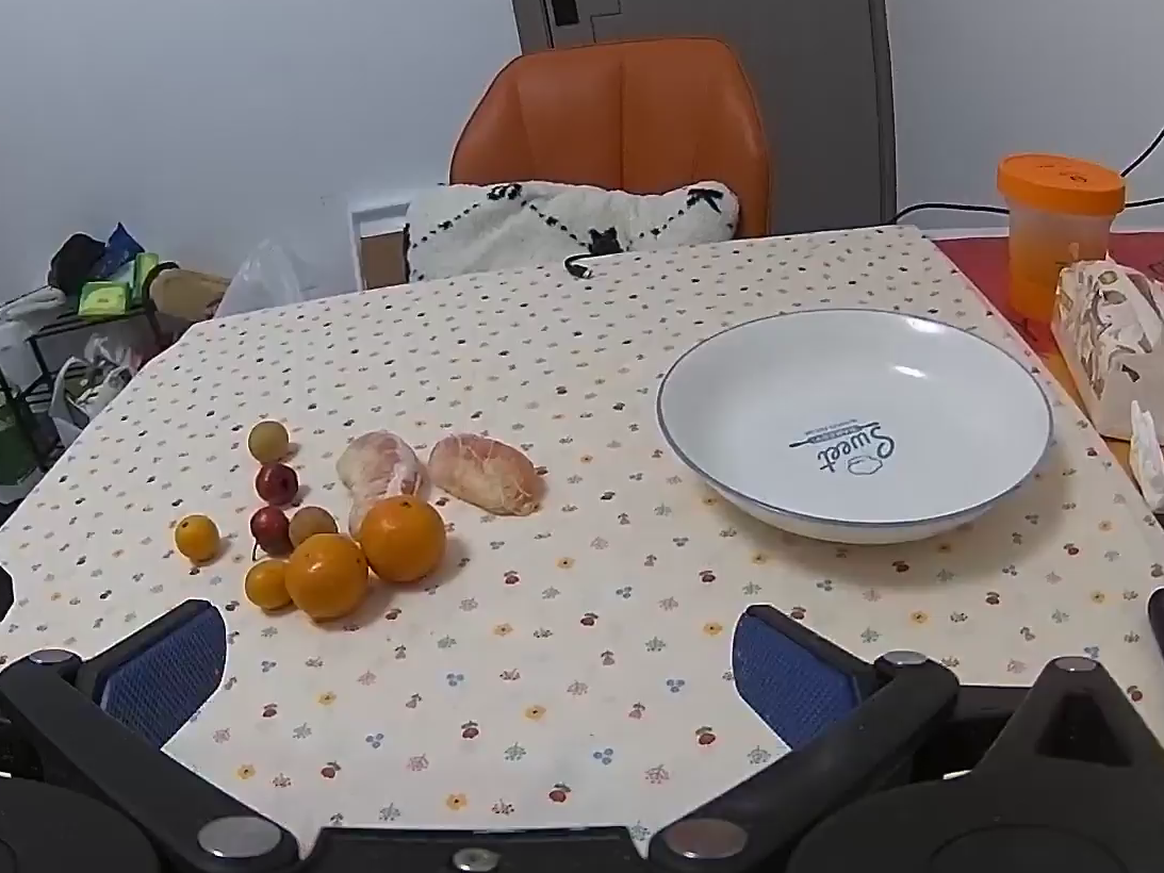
Where would you grab the red fruit at (x=278, y=486), its left or right side, to pull it out toward the nearest side edge of the image?
left
If this photo were flipped left-to-right, on which side would the red fruit at (x=278, y=486) appear, right or left?
right
Should a rope on the smaller orange at (x=402, y=533) be pulled rightwards to centre it in the frame?
yes
